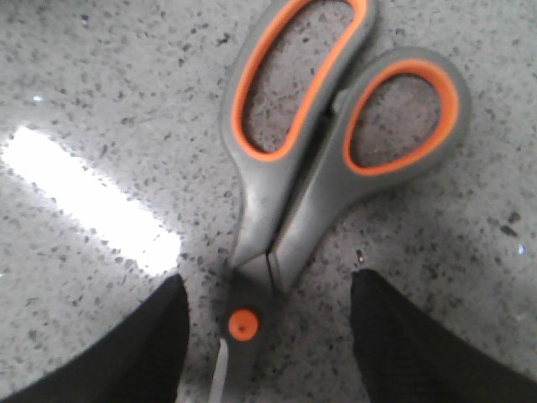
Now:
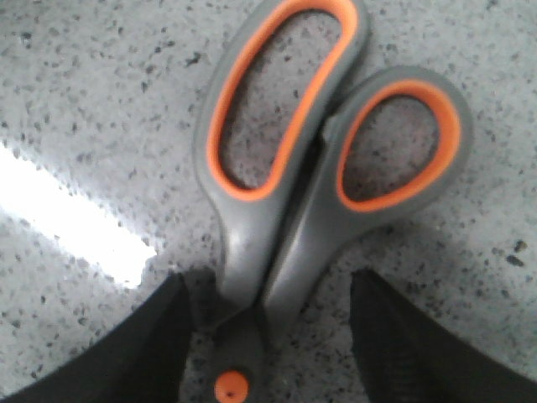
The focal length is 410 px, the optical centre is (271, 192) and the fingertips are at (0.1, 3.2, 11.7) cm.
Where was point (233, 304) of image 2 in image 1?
[248, 249]
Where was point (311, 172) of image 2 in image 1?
[322, 139]
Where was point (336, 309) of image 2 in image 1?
[340, 264]
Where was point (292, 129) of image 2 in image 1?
[307, 100]
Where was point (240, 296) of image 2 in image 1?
[254, 243]
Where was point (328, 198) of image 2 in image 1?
[336, 161]
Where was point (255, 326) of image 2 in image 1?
[266, 271]
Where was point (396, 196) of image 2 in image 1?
[398, 163]
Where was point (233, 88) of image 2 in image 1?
[257, 63]
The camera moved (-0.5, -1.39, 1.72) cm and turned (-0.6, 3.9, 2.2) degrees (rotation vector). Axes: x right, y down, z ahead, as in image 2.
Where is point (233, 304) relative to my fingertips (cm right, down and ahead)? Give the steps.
In image 1: (248, 249)
Lens distortion: small
Corrected for the turn = (248, 249) rotated by (0.6, -3.9, -2.2) degrees = (222, 246)
Parallax in y = 246 - 304 = -58 px
Pixels from centre = 246 - 192 = 54 px
Depth = (focal length * move down - pixels from centre * move ahead) / parallax = (410 * (-1.39) - 54 * 1.72) / (-58) = (-569.9 - 92.88) / (-58) = -662.78 / (-58) = 11.4 cm
Right of the camera = (x - centre x) * depth / focal length = (233 - 271) * 11.4 / 410 = -1.1 cm
Down from the camera = (y - centre y) * depth / focal length = (304 - 192) * 11.4 / 410 = 3.1 cm
From the fingertips = (right, down, depth) - fingertips = (-1.1, 3.1, 11.4) - (0.1, 3.2, 11.7) = (-1.2, -0.1, -0.3) cm
Between the fingers? yes
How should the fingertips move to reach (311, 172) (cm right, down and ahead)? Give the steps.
In image 1: (322, 139)
Lens distortion: small
Corrected for the turn = (322, 139) rotated by (0.6, -3.9, -2.2) degrees = (292, 134)
Parallax in y = 134 - 172 = -38 px
Pixels from centre = 134 - 192 = -58 px
Depth = (focal length * move down - pixels from centre * move ahead) / parallax = (410 * (-1.39) - (-58) * 1.72) / (-38) = (-569.9 - (-99.76)) / (-38) = -470.14 / (-38) = 12.4 cm
Right of the camera = (x - centre x) * depth / focal length = (311 - 271) * 12.4 / 410 = 1.2 cm
Down from the camera = (y - centre y) * depth / focal length = (172 - 192) * 12.4 / 410 = -0.6 cm
From the fingertips = (right, down, depth) - fingertips = (1.2, -0.6, 12.4) - (0.1, 3.2, 11.7) = (1.1, -3.8, 0.7) cm
Between the fingers? no
